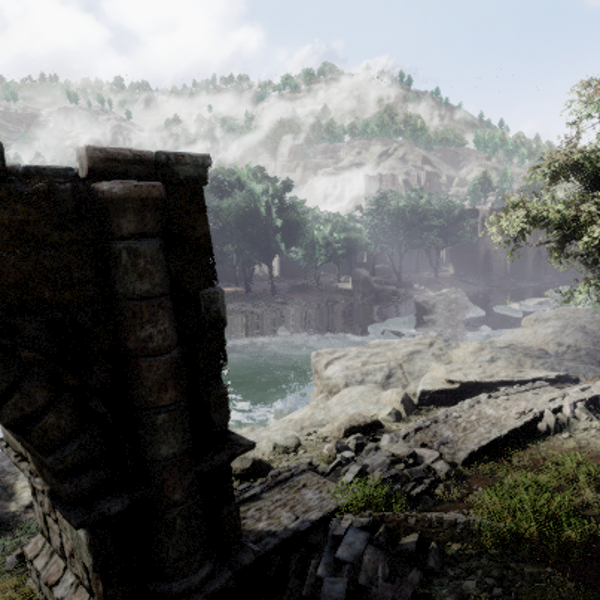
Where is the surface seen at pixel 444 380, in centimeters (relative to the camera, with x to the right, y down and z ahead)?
(536, 298, 1686)

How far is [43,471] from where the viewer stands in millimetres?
5671

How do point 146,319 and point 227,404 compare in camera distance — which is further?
point 227,404

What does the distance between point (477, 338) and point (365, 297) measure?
14.8m

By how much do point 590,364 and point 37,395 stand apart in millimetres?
22307

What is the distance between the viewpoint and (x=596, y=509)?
747 centimetres

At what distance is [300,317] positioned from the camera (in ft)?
142

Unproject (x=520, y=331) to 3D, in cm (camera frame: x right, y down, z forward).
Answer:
(1214, 173, 2483)

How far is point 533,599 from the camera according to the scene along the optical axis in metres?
5.56

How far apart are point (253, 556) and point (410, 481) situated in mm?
3967

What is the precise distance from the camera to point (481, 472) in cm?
1019

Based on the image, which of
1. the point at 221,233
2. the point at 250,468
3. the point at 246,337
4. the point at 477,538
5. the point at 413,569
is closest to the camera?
the point at 413,569

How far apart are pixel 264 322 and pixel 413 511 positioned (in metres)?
32.9

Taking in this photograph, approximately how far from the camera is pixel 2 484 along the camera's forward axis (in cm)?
1338

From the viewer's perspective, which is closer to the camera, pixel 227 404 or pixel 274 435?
pixel 227 404

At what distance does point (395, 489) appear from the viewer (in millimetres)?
8725

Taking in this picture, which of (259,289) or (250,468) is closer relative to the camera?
(250,468)

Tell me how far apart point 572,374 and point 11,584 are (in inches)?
718

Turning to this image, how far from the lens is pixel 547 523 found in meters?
6.55

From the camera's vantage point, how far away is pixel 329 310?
47266mm

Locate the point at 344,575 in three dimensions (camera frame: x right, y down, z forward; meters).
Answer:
(0.65, 3.97, 6.50)

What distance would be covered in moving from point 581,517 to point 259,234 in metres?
41.9

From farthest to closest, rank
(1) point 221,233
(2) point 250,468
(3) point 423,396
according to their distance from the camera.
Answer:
1. (1) point 221,233
2. (3) point 423,396
3. (2) point 250,468
